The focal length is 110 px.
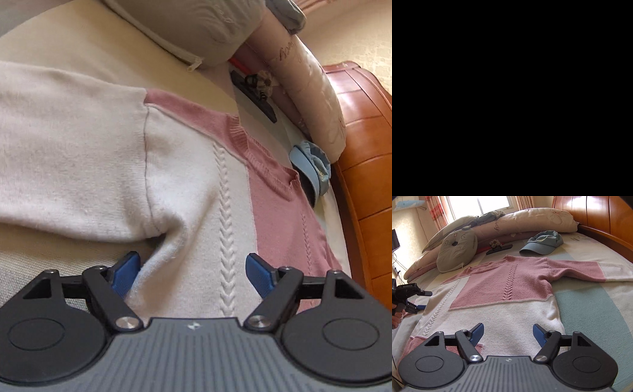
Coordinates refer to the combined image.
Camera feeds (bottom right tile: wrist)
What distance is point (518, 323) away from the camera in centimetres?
20.4

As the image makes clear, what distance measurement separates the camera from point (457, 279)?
45.7 cm

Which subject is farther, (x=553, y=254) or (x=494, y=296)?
(x=553, y=254)

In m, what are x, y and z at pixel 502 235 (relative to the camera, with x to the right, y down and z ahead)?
(-0.042, -0.450, 0.705)

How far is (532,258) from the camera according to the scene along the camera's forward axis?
1.296 feet

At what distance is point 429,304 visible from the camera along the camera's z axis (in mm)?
346

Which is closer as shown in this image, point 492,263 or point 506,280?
point 506,280

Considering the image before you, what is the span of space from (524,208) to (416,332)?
243.7 centimetres

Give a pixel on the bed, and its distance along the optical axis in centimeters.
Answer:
(587, 307), 18.4 centimeters

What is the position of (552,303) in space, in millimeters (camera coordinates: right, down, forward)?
(85, 8, 208)

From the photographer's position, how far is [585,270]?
26.6cm

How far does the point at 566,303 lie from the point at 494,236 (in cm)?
69.4

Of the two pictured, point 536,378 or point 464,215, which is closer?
point 536,378

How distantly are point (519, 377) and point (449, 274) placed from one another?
0.65m

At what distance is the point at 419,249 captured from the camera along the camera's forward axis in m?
1.66

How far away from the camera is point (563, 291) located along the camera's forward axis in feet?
0.78

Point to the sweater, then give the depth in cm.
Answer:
[506,289], 28.9 cm

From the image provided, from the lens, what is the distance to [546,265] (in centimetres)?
32.3

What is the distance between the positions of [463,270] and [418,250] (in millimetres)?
2254
